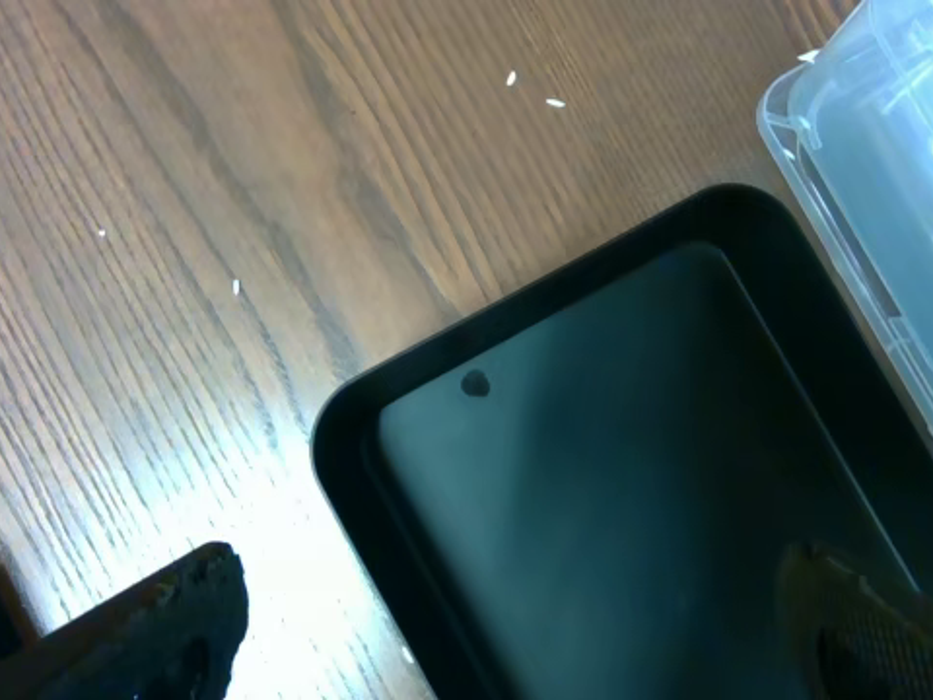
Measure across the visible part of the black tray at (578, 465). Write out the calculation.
Physical size ≈ 19.0 cm
Opposite edges: (422, 665), (900, 409)
Apparent size = √((900 − 422)² + (665 − 409)²) = 542 px
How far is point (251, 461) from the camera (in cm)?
24.3
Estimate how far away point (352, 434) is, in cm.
23.6
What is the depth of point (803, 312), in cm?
23.7
